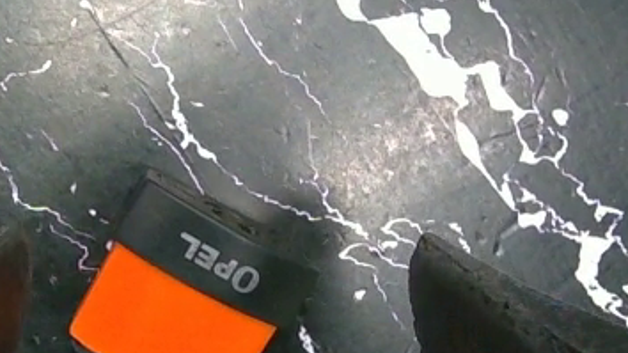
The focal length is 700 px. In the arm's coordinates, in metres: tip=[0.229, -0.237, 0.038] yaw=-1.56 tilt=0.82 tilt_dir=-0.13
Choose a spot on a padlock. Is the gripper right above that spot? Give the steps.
Padlock: pixel (190, 295)
Spot straight below the gripper: (213, 244)
Error right in the picture ≈ -0.004 m
Error up in the picture ≈ -0.012 m
Picture right, in the arm's axes = (cos(yaw), sin(yaw)) = (cos(-1.56), sin(-1.56)) = (0.011, -1.000)
Picture up, in the arm's axes = (-sin(yaw), cos(yaw)) = (1.000, 0.011)
Move = error right · picture right + error up · picture up = -0.004 · (0.011, -1.000) + (-0.012) · (1.000, 0.011) = (-0.012, 0.004) m
Target = tip + move = (0.229, -0.237) + (-0.012, 0.004) = (0.217, -0.233) m
Length of the move = √((-0.012)² + 0.004²) = 0.013 m
Lined up (within 0.02 m)? 0.013 < 0.02, so yes
